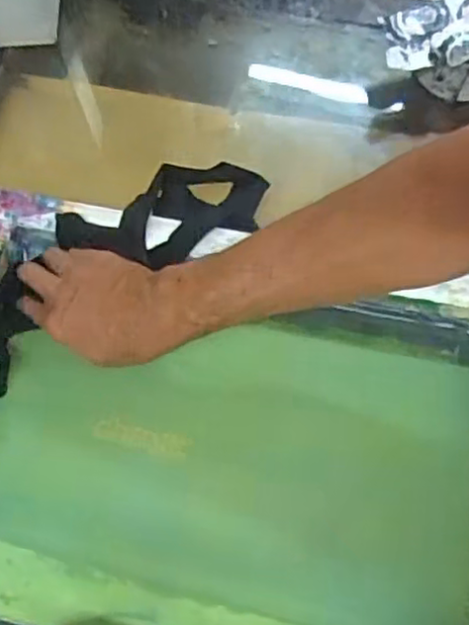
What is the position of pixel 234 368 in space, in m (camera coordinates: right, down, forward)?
(0.000, 0.045, 0.525)

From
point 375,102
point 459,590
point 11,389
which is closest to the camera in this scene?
point 459,590

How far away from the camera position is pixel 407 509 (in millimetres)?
491

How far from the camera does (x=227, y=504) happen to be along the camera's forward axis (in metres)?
0.492

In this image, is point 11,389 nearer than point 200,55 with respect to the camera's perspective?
Yes

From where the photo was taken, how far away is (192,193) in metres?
0.582

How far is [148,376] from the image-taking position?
0.519 m

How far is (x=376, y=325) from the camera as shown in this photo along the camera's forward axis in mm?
541

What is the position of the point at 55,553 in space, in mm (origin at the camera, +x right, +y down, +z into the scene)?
(-133, 179, 482)

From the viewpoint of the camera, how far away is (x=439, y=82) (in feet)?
1.965

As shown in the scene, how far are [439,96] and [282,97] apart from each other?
0.142 metres

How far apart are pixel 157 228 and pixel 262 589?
0.937ft

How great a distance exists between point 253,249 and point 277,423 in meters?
0.159

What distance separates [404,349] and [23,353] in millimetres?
305

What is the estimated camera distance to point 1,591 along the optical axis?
1.548ft

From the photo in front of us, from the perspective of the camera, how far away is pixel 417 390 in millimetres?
525

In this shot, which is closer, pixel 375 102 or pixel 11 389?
pixel 11 389

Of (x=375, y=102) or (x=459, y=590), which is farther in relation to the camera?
(x=375, y=102)

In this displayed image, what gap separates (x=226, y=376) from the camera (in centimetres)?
52.3

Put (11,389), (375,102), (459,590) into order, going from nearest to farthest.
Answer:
(459,590) → (11,389) → (375,102)

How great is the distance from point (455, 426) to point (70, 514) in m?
0.300

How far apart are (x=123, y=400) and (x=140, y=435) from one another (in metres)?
0.031

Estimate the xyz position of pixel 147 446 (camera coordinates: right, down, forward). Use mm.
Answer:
(-67, 104, 506)
